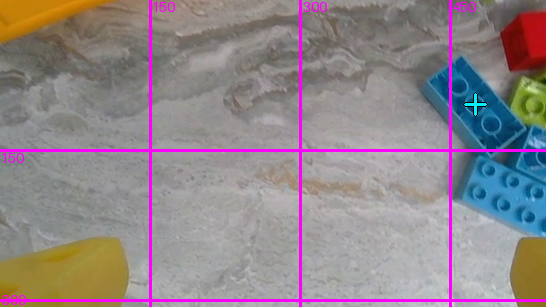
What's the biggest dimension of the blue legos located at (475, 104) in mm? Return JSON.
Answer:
{"estimate_mm": 65}
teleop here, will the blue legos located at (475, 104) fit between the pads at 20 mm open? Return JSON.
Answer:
{"estimate": false}
